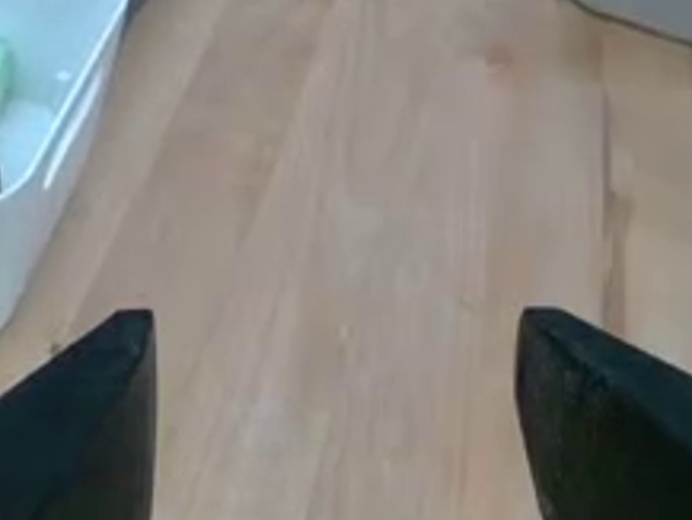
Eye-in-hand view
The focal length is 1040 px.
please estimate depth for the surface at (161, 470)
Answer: 32.7cm
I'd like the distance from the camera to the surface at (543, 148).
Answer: 47.9cm
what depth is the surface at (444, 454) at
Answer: 35.9cm
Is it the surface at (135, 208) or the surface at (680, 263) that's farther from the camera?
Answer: the surface at (680, 263)
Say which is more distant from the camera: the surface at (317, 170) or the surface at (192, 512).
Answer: the surface at (317, 170)
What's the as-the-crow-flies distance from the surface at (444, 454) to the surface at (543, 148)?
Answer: 17.6cm
